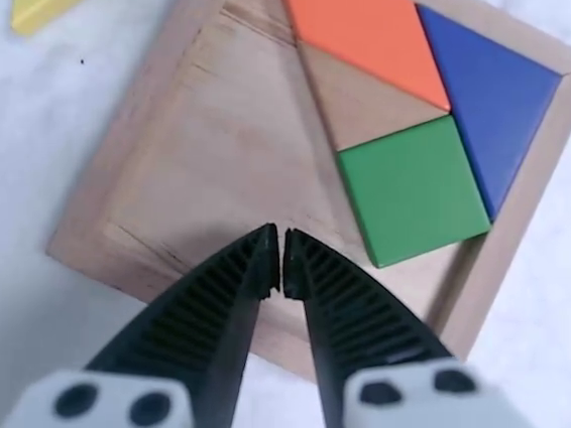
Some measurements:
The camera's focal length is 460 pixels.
the depth at the dark blue triangle seen at (490, 107) (inches)? A rough figure will do. Say it as you would aloud. -> five inches
Please determine how far apart the orange parallelogram seen at (359, 20) and the green square seen at (415, 187) are. (Unit: inches) A rough figure will do. Say it as you would aloud. -> two inches
Compared to 0.8 inches, is the green square seen at (415, 187) wider? Reply YES or NO. -> YES
